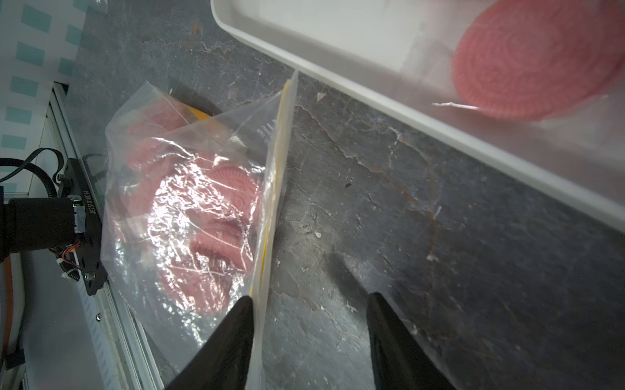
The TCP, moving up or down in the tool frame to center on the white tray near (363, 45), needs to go 99 mm up.
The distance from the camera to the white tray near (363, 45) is 113 mm.
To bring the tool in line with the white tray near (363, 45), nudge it right.
